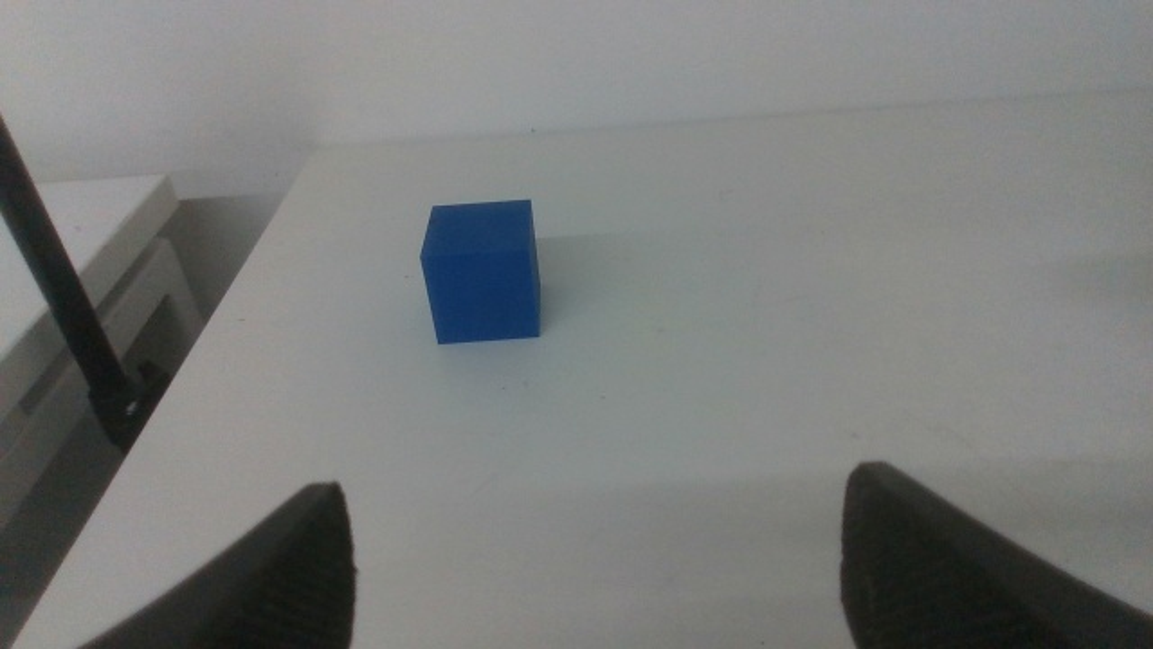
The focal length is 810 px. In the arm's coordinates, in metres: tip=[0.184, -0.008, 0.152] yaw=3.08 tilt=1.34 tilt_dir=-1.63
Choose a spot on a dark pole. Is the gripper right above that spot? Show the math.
Dark pole: pixel (63, 291)
Where the gripper would land: below the image
Error right in the image ≈ -0.252 m
Error up in the image ≈ 0.257 m
Image right, in the arm's axes = (cos(yaw), sin(yaw)) = (cos(3.08), sin(3.08)) = (-0.998, 0.062)
Image up, in the arm's axes = (-sin(yaw), cos(yaw)) = (-0.062, -0.998)
Move = error right × image right + error up × image up = -0.252 × (-0.998, 0.062) + 0.257 × (-0.062, -0.998) = (0.236, -0.272) m
New position = tip + move = (0.184, -0.008) + (0.236, -0.272) = (0.420, -0.280) m
Distance to move = √(0.236² + (-0.272)²) = 0.360 m
Lined up (within 0.02 m)? 0.360 ≥ 0.02, so no
